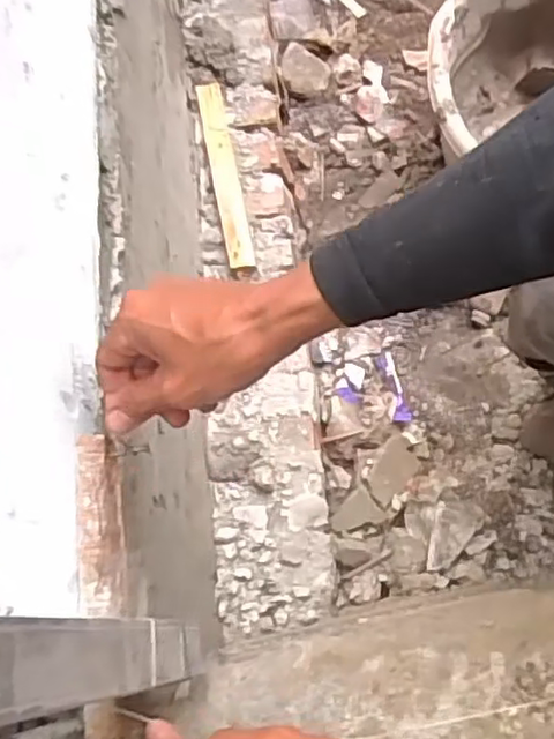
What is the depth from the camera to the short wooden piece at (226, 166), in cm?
98.4
